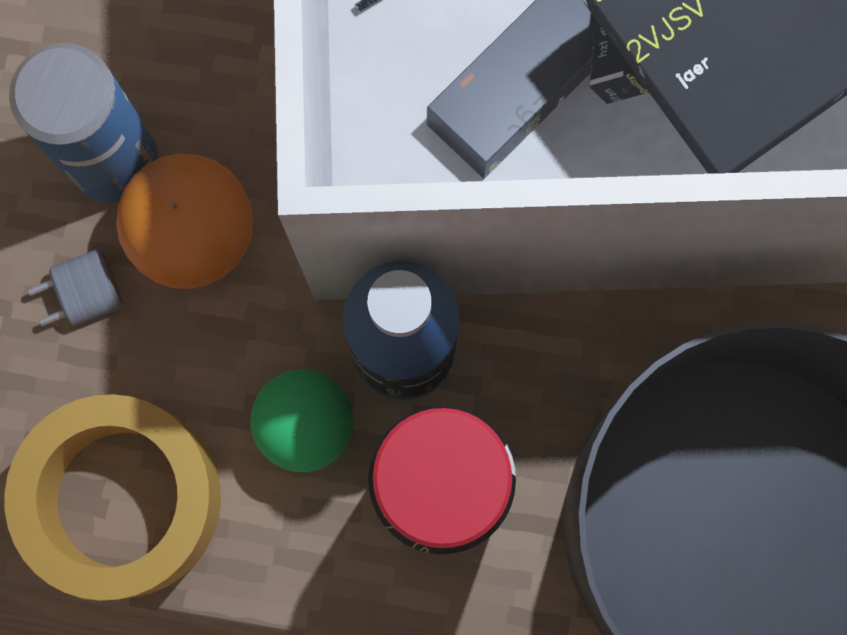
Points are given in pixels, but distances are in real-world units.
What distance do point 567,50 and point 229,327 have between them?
0.250m

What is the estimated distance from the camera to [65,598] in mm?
1612

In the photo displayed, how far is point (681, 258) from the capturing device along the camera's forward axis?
2.587 ft

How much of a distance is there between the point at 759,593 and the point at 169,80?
452 millimetres

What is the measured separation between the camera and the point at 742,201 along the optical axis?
66.3 cm

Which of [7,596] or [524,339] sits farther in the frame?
[7,596]

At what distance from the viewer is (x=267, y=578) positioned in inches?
33.50

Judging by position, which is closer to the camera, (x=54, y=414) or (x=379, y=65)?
(x=54, y=414)

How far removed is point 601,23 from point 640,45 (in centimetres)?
5.6

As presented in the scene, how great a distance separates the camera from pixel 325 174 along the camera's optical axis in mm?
812

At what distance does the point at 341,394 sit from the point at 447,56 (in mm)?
217

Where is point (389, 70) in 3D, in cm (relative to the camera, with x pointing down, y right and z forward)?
(-14.6, -2.0, 89.4)

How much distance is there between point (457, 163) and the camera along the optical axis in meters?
0.885

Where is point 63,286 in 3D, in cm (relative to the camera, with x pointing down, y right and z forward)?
(-1.8, -20.5, 85.8)

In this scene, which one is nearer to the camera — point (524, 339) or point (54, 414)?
point (54, 414)

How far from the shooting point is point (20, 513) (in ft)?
2.655

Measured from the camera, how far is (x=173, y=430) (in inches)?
32.13
